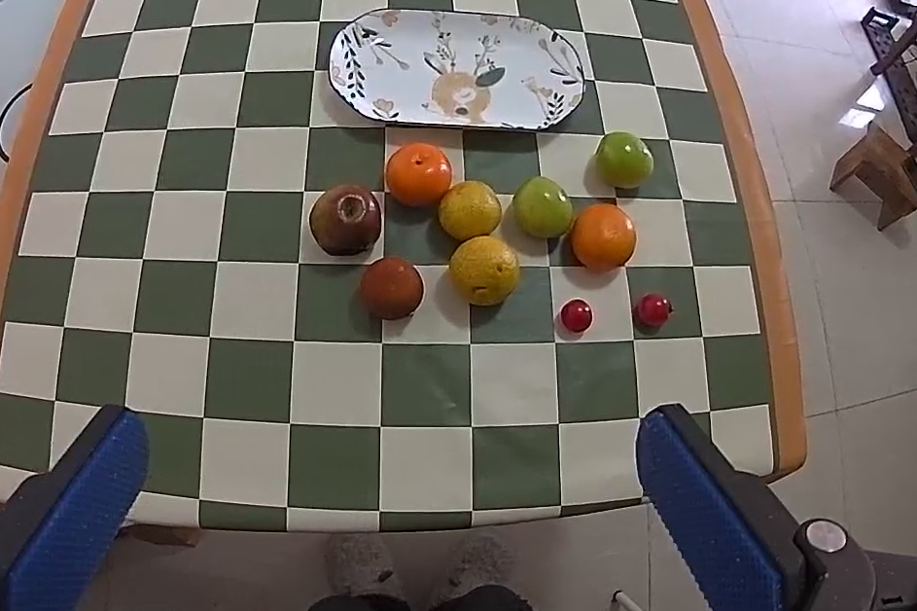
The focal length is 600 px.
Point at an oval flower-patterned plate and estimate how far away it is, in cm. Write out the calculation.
Position in the image: (376, 41)
Opposite edges: (328, 63), (591, 76)
Span in the image = √((591 − 328)² + (76 − 63)²) = 263 px
Physical span ≈ 28.7 cm
Distance from the camera = focal length × physical span / span in the image = 600 × 28.7 / 263 = 65.5 cm
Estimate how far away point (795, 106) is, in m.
1.527
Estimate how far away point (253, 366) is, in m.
0.521
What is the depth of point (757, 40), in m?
1.626
